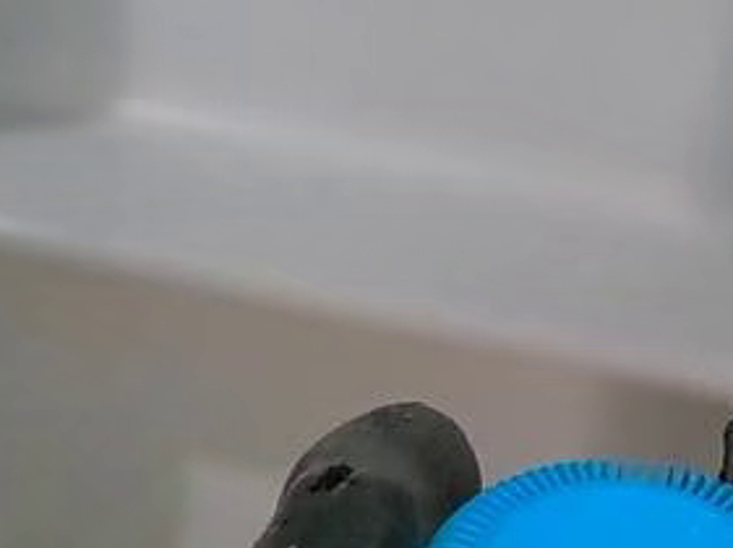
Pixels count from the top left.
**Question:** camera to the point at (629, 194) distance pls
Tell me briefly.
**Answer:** Its depth is about 276mm.

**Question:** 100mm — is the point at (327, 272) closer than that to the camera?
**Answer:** No.

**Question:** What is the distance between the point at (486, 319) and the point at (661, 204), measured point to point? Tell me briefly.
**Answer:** 70mm or so.

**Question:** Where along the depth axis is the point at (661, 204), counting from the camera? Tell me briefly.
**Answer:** Looks like 275mm.

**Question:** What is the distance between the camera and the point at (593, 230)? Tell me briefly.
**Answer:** The point at (593, 230) sits about 267mm away.

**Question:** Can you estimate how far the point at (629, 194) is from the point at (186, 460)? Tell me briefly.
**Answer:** About 182mm.

